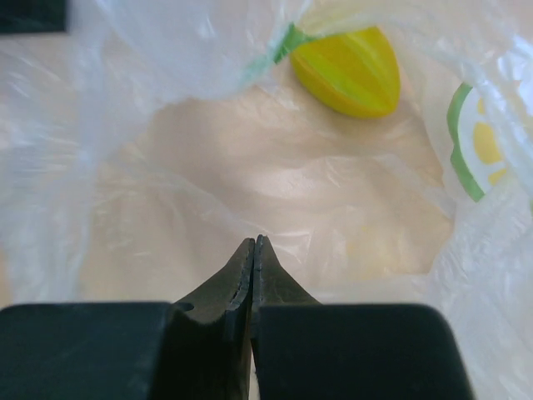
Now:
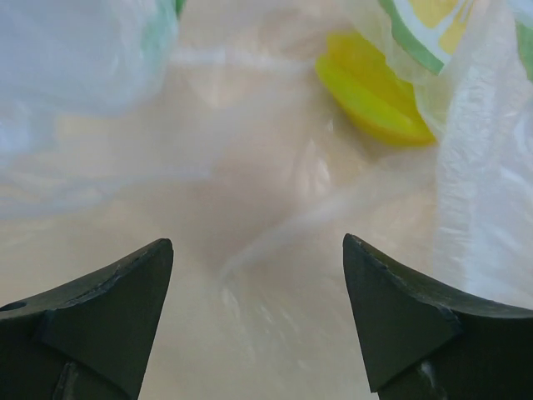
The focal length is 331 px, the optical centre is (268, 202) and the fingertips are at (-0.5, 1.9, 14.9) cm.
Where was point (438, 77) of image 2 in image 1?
[475, 204]
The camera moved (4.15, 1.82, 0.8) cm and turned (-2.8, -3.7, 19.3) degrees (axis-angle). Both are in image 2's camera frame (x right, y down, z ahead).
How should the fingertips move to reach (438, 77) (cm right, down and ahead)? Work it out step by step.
Match in image 1: (475, 204)
Lens distortion: small
With the camera's turn undone = (475, 204) rotated by (2.8, 3.7, -19.3) degrees = (493, 112)
Shift in x = 493 - 438 = 55 px
Pixels from centre = 493 - 268 = 225 px
Depth = (focal length * move right - pixels from centre * move ahead) / shift = (331 * 4.15 - 225 * 0.8) / 55 = (1373.65 - 180) / 55 = 1193.65 / 55 = 21.7 cm
Right of the camera: about 11.4 cm
Down from the camera: about -8.3 cm
From the fingertips = (right, down, depth) - fingertips = (11.4, -8.3, 21.7) - (-0.5, 1.9, 14.9) = (11.9, -10.2, 6.8) cm
Would closing now pinch that exact spot? no
